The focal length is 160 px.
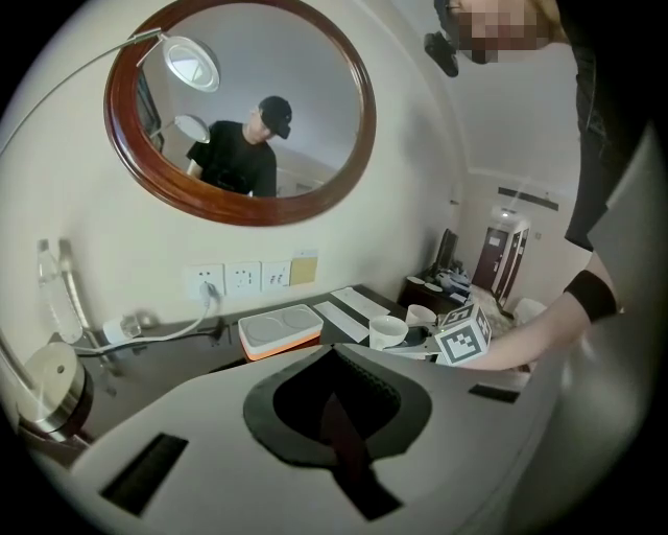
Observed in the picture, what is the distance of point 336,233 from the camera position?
0.563 metres

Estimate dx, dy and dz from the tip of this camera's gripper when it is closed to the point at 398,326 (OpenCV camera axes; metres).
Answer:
(0.147, 0.085, 0.219)

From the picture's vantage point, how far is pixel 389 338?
0.908 ft

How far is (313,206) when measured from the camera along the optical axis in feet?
1.429

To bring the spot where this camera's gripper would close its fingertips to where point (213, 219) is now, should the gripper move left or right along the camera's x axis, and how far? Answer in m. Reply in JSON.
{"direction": "left", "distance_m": 0.254}

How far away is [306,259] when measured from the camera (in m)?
0.511

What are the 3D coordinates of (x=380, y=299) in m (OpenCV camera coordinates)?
(0.214, 0.144, 0.643)

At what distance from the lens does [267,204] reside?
13.85 inches

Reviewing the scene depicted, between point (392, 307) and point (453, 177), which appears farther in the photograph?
point (453, 177)

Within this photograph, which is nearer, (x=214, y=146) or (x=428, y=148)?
(x=214, y=146)

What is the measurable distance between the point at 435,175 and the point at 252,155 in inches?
55.64

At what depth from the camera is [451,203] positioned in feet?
5.502

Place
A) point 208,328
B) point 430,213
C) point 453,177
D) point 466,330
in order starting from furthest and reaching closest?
point 453,177 > point 430,213 > point 208,328 > point 466,330

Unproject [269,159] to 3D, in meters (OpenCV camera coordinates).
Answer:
(-0.144, -0.255, 0.325)

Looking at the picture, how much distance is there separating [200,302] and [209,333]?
0.275ft

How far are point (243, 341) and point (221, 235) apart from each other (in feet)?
0.791

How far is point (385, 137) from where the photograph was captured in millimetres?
564

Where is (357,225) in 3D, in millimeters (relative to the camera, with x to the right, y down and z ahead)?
(112, -164, 624)

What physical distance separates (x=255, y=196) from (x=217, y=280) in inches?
8.76

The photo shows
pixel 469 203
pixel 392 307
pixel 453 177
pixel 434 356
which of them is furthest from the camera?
pixel 469 203

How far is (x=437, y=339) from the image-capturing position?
20.8cm

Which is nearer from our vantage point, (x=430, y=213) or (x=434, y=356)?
(x=434, y=356)

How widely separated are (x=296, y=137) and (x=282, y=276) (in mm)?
394

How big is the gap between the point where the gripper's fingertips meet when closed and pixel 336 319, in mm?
374

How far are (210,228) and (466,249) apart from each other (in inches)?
161.07

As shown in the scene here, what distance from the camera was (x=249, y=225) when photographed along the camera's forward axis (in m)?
0.343

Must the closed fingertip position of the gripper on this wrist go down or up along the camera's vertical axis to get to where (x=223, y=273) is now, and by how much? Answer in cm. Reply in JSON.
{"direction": "up", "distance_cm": 3.4}
